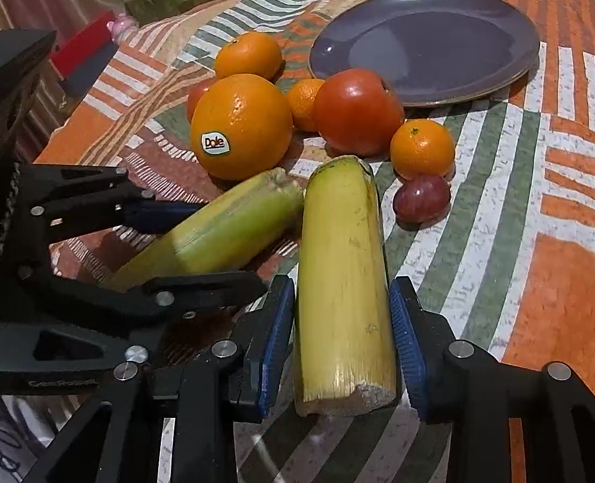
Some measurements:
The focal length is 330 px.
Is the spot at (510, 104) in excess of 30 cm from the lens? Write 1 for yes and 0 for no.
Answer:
0
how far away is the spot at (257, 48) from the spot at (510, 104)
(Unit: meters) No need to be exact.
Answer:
~0.21 m
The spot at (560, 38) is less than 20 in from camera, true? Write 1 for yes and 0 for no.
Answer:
1
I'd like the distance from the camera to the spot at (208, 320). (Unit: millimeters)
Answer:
~158 mm
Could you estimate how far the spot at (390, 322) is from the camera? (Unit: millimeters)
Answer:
~106 mm
